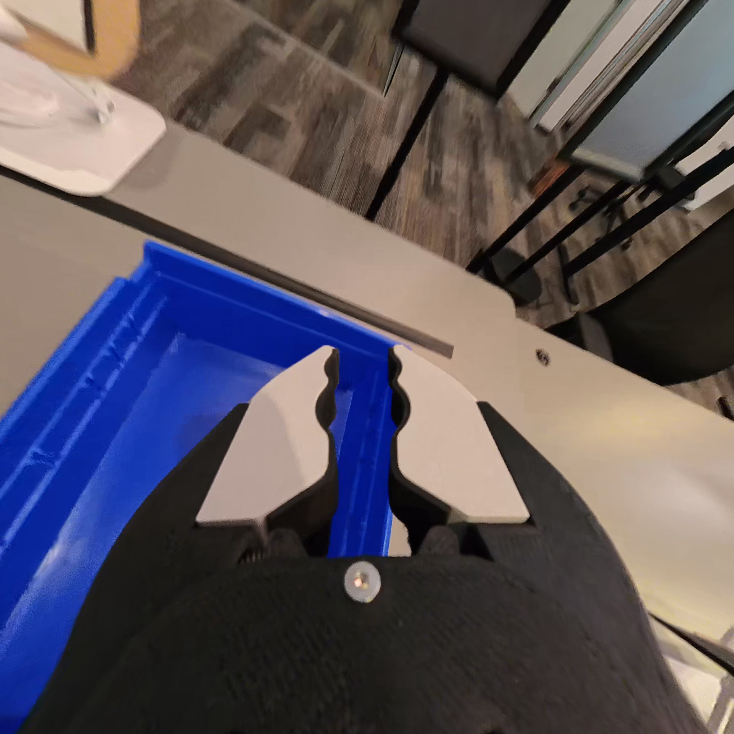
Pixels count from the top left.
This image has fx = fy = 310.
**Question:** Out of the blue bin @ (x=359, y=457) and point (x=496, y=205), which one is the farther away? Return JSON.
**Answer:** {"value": "point (x=496, y=205)"}

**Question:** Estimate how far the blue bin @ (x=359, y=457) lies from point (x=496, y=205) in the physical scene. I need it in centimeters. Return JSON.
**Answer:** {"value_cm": 246}

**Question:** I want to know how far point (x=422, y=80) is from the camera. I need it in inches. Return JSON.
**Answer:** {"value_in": 100}

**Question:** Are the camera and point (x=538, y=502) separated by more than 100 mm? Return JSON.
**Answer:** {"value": false}

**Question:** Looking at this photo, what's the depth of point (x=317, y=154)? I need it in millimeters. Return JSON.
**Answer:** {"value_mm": 1622}

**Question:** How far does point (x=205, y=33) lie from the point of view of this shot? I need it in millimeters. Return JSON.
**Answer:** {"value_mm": 1657}

